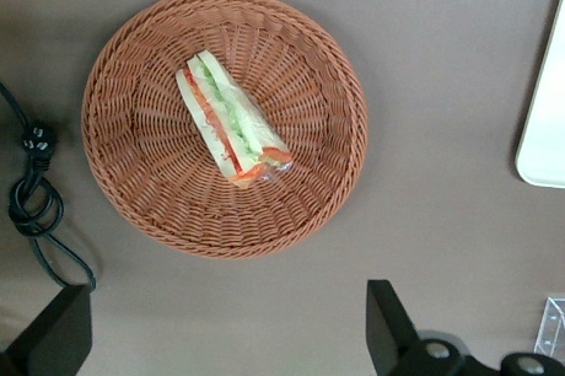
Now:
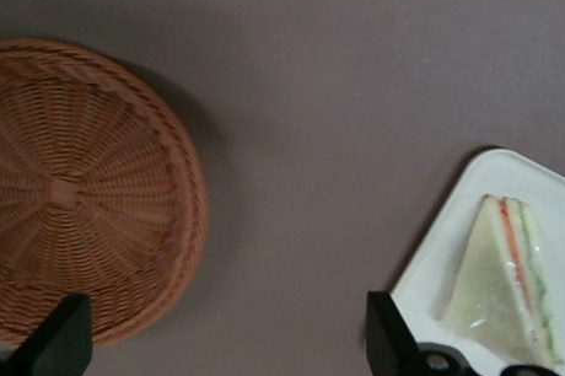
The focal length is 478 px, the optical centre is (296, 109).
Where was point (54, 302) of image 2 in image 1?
[253, 218]
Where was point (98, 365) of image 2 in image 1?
[300, 261]
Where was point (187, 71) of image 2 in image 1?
out of view
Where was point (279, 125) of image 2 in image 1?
[392, 5]
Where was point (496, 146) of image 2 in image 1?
out of view
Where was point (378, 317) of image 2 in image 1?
on the gripper
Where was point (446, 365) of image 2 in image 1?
on the gripper
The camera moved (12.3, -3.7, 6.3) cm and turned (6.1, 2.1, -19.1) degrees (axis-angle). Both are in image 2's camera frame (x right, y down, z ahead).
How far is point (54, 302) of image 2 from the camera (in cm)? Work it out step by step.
Same point in image 1: (253, 218)
Lens distortion: small
Corrected for the turn = (253, 218) rotated by (-6.1, -2.1, 19.1) degrees = (191, 249)
Parallax in x = 191 - 54 = 137 px
Pixels from centre = 191 - 296 = -105 px
Depth = (focal length · move right - pixels from centre · move ahead) / parallax = (478 · 12.3 - (-105) · 6.3) / 137 = (5879.4 - (-661.5)) / 137 = 6540.9 / 137 = 47.7 cm
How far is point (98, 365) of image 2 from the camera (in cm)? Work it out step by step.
Same point in image 1: (300, 261)
Lens distortion: small
Corrected for the turn = (300, 261) rotated by (-6.1, -2.1, 19.1) degrees = (222, 308)
Parallax in x = 222 - 98 = 124 px
Pixels from centre = 222 - 296 = -74 px
Depth = (focal length · move right - pixels from centre · move ahead) / parallax = (478 · 12.3 - (-74) · 6.3) / 124 = (5879.4 - (-466.2)) / 124 = 6345.6 / 124 = 51.2 cm
